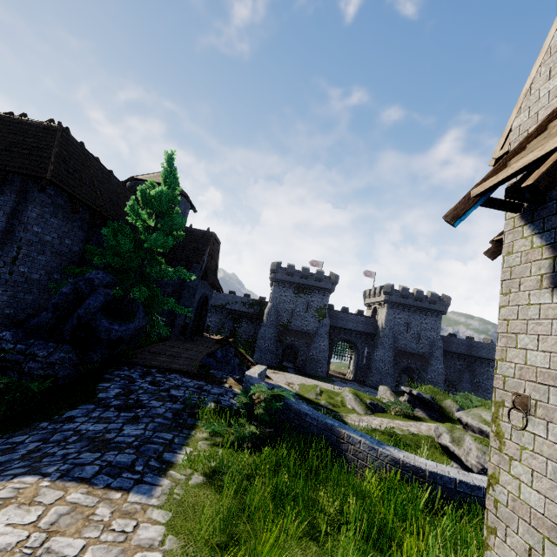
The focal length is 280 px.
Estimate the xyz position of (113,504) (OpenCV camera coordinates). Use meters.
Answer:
(-2.08, 2.85, 3.52)

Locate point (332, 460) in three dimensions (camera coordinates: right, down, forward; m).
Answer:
(1.16, 3.94, 6.02)

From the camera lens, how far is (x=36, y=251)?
1020cm

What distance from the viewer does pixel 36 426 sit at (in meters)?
5.92

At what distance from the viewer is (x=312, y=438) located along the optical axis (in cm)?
651

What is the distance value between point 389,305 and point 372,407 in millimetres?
32860

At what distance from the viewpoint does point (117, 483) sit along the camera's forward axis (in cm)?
392

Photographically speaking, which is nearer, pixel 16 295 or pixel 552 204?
pixel 552 204

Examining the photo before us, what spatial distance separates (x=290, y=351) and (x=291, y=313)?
10706mm

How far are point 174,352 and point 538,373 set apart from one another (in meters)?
14.5

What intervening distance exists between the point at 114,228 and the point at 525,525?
13.9 m

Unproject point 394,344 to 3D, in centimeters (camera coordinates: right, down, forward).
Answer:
(1958, 1107, 4694)

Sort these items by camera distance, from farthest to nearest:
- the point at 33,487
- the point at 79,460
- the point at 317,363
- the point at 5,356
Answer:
the point at 317,363 → the point at 5,356 → the point at 79,460 → the point at 33,487

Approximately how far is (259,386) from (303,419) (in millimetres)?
1379

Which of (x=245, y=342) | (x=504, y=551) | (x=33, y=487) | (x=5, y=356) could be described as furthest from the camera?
(x=245, y=342)

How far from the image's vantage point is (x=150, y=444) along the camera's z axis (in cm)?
515

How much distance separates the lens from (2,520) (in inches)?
118

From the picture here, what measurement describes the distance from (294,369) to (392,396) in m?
26.2

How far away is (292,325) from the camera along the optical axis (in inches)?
1842

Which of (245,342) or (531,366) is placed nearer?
(531,366)

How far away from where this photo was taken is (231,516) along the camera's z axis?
11.4 ft

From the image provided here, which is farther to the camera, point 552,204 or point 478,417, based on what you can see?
point 478,417

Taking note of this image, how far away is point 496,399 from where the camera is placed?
3.71 m
